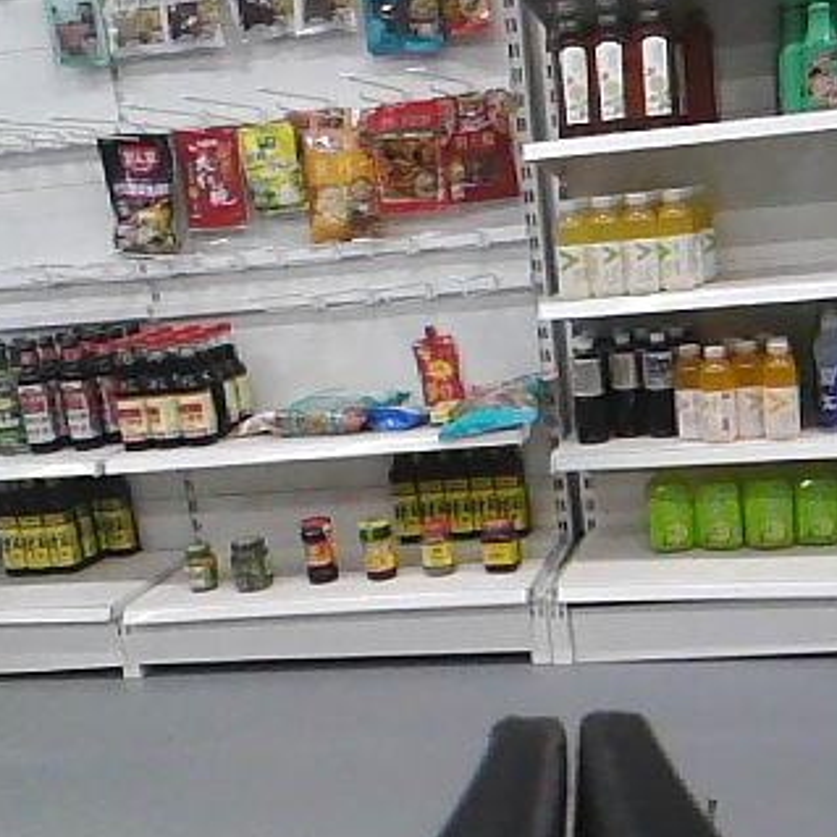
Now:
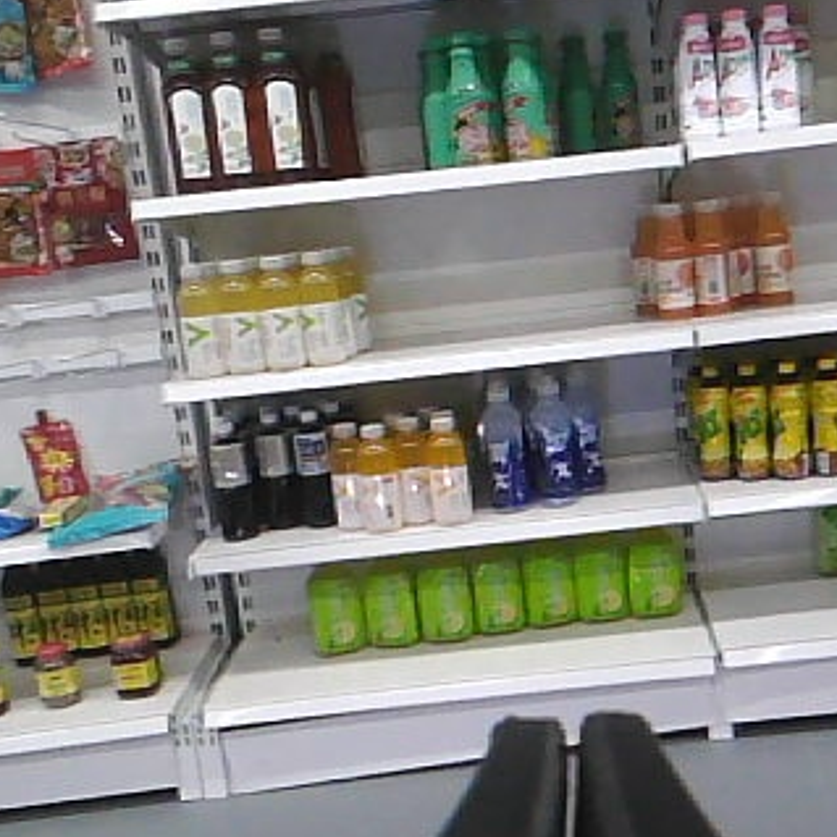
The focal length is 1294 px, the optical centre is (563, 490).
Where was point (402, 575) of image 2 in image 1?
[731, 485]
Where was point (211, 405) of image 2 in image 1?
[568, 325]
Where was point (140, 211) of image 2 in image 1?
[527, 153]
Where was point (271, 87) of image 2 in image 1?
[646, 42]
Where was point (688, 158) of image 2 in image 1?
out of view
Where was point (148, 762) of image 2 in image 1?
[508, 627]
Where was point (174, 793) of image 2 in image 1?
[528, 656]
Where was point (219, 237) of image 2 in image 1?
[588, 176]
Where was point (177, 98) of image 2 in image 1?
[565, 53]
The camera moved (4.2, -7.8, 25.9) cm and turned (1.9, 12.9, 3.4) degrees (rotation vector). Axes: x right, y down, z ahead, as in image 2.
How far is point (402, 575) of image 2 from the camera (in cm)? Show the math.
In image 1: (731, 485)
Lens distortion: small
Corrected for the turn = (731, 485) rotated by (-1.9, -12.9, -3.4) degrees = (439, 527)
Shift in y = 527 - 575 = -48 px
Pixels from centre = 527 - 490 = 37 px
Depth = (focal length · move down - pixels from centre · move ahead) / shift = (1294 · (-7.8) - 37 · 25.9) / (-48) = (-10093.2 - 958.3) / (-48) = -11051.5 / (-48) = 230.2 cm
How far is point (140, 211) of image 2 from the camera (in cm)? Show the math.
In image 1: (527, 153)
Lens distortion: small
Corrected for the turn = (527, 153) rotated by (-1.9, -12.9, -3.4) degrees = (211, 200)
Shift in x = 211 - 140 = 71 px
Pixels from centre = 211 - 563 = -352 px
Depth = (focal length · move right - pixels from centre · move ahead) / shift = (1294 · 4.2 - (-352) · 25.9) / 71 = (5434.8 - (-9116.8)) / 71 = 14551.6 / 71 = 205.0 cm
